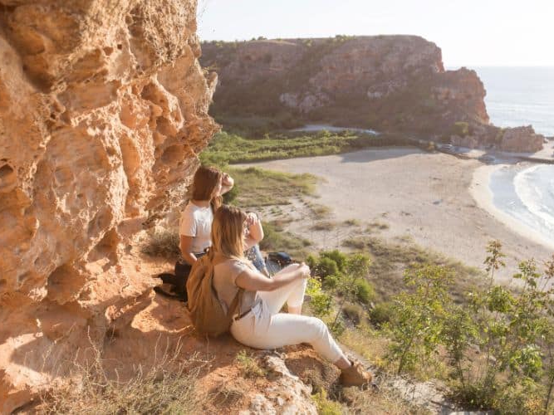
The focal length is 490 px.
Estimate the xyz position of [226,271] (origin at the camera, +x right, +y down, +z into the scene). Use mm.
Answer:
(-412, 525, 4042)

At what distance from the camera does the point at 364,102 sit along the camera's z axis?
5138cm

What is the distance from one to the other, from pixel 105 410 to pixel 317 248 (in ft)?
47.7

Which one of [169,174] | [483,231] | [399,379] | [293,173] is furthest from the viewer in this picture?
[293,173]

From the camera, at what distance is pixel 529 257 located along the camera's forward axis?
18.0 m

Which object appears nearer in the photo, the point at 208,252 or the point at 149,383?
the point at 149,383

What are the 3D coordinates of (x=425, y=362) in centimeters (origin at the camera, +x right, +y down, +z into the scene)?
(188, 196, 617)

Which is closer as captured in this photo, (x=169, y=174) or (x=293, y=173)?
(x=169, y=174)

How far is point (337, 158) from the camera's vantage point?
115ft

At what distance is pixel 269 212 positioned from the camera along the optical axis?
861 inches

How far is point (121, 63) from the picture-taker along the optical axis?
12.0ft

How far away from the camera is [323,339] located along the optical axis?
4.39 meters

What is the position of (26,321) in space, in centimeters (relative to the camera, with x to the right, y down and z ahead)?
(-191, 87, 385)

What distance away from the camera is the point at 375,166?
33.3m

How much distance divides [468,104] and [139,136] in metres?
46.6

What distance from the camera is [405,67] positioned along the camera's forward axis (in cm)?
5146

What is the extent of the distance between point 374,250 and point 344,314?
640 centimetres

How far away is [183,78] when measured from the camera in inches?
257

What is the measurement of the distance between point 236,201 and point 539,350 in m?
17.9

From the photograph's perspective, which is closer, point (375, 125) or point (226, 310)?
point (226, 310)

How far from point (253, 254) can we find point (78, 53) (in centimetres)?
286

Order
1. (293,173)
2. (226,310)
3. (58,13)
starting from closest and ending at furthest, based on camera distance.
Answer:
1. (58,13)
2. (226,310)
3. (293,173)

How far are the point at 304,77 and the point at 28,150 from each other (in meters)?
52.7
